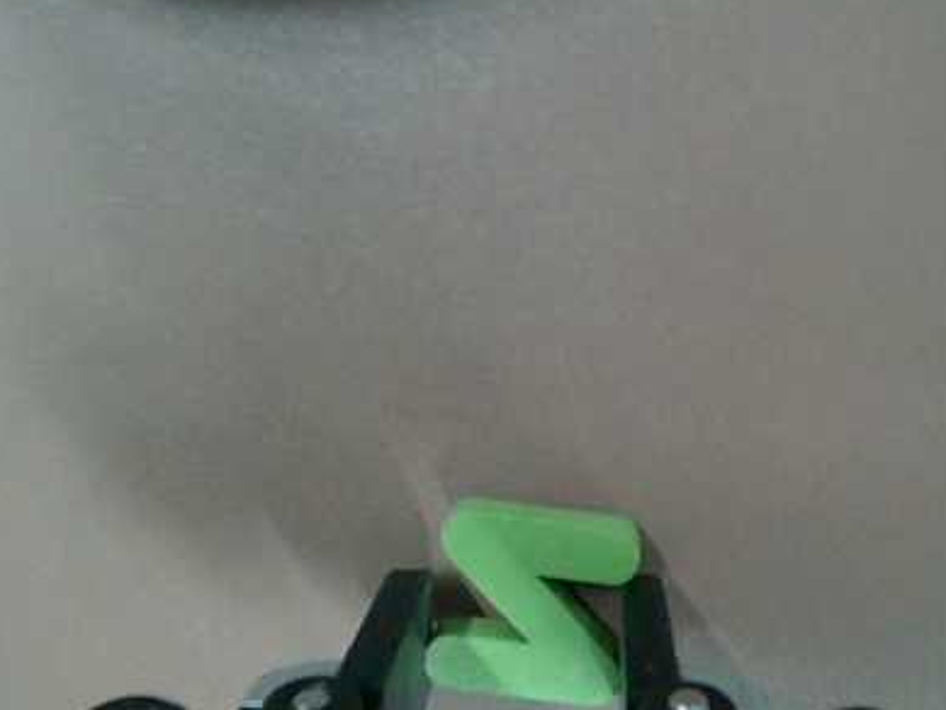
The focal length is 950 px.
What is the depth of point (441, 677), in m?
0.154
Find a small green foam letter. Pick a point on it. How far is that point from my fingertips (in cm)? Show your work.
Where the fingertips would meet: pixel (522, 653), depth ≈ 16.4 cm
Small green foam letter: pixel (533, 601), depth ≈ 15.2 cm
Ahead = object depth − fingertip depth = 15.2 − 16.4 = -1.2 cm
Right of the fingertips ≈ 0.3 cm
Down from the fingertips ≈ -1.3 cm
Total distance = √(ahead² + right² + down²) = √((-1.2)² + 0.3² + (-1.3)²) = 1.8 cm
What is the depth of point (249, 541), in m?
0.163
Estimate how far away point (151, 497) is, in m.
0.163
